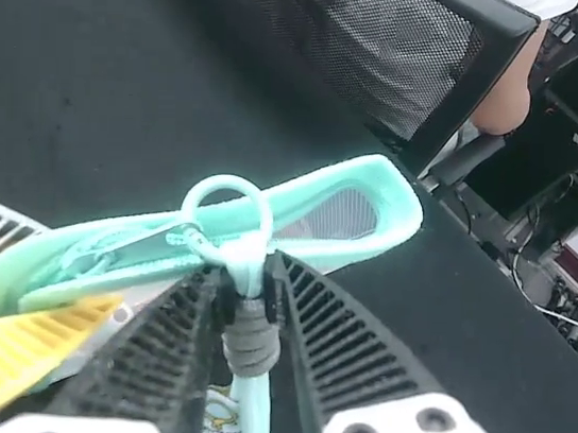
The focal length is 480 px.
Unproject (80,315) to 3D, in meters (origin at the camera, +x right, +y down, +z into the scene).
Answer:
(-0.056, 0.026, 0.131)

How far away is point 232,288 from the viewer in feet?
0.400

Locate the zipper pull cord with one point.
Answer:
(228, 203)

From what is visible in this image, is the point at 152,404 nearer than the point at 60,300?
Yes

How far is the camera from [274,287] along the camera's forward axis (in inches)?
4.56

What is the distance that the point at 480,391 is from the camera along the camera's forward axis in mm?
359

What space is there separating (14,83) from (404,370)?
0.394 meters

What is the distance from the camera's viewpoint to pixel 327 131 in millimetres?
463

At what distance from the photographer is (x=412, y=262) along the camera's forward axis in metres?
0.408

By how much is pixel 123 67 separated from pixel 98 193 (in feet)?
0.451

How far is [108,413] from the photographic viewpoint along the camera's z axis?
0.080 meters

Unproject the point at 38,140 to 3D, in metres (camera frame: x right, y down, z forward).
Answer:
(-0.182, -0.055, 0.355)

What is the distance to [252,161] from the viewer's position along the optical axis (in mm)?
410

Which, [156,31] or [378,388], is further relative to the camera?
[156,31]

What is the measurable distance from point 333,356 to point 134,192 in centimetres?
29.5

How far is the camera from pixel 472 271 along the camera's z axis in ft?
1.390

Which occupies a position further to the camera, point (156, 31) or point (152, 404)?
point (156, 31)

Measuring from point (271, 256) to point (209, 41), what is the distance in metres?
0.406
